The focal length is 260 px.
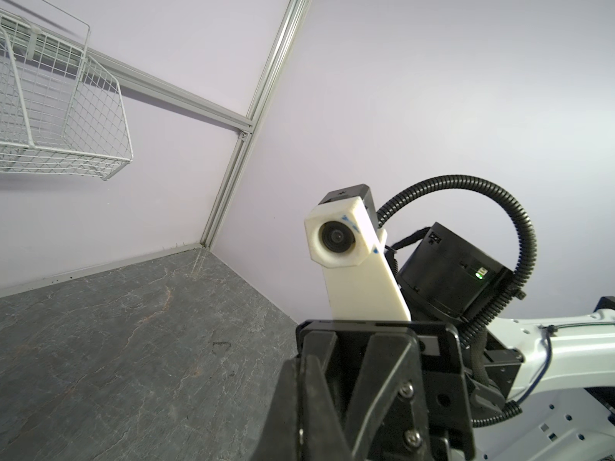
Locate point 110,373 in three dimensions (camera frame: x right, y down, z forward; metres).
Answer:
(-0.312, 0.210, 0.397)

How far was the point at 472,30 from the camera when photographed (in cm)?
58.3

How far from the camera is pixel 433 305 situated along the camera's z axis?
202 millimetres

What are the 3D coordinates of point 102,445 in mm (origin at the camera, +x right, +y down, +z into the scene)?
(-265, 260, 325)

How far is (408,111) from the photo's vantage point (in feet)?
2.11

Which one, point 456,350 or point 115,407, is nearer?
point 456,350

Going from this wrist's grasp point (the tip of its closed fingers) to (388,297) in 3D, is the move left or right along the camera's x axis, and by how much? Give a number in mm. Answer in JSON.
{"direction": "right", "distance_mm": 53}

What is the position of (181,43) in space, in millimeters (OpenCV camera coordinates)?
(-245, -338, 487)

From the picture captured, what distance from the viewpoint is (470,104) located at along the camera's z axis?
0.60m

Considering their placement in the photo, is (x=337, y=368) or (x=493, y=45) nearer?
(x=337, y=368)

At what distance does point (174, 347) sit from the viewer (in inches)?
19.23

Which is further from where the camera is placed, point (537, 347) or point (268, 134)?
point (268, 134)

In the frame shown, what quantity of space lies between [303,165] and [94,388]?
62.2cm

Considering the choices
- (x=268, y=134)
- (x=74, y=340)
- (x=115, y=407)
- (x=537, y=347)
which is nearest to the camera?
(x=537, y=347)

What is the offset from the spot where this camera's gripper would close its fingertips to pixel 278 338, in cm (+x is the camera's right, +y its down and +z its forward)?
(-6.8, 20.3, 55.5)

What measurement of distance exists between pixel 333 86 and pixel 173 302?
2.122 ft

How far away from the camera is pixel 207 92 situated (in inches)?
23.33

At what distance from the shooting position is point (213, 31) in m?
0.53

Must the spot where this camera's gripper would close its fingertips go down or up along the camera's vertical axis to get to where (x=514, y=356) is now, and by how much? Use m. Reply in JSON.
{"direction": "down", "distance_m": 0.054}

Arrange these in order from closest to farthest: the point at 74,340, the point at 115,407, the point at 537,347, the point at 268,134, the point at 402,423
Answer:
1. the point at 402,423
2. the point at 537,347
3. the point at 115,407
4. the point at 74,340
5. the point at 268,134

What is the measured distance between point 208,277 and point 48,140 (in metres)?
0.44

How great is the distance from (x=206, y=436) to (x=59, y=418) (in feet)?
0.63

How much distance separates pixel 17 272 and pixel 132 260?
0.20m

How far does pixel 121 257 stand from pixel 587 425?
33.33 inches

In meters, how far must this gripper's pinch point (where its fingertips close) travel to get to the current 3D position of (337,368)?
0.06

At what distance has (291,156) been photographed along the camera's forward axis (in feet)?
2.48

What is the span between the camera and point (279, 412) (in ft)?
0.23
